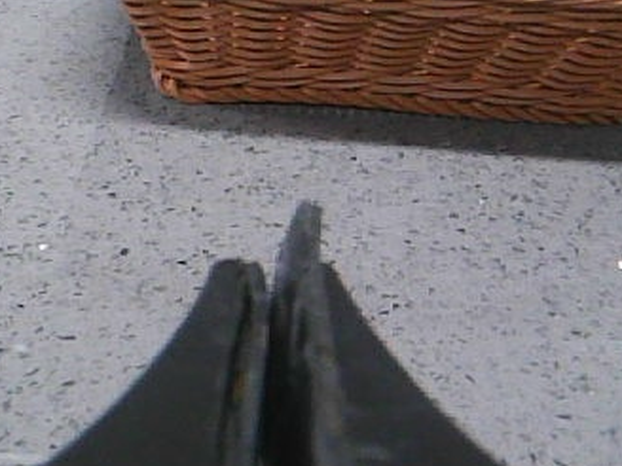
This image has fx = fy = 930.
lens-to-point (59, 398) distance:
20.4 centimeters
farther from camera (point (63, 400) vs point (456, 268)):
point (456, 268)
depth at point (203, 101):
32.0 centimeters
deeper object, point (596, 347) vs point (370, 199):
point (370, 199)
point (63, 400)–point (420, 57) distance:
16.4 centimeters
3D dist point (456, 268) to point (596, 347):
4.1 centimeters
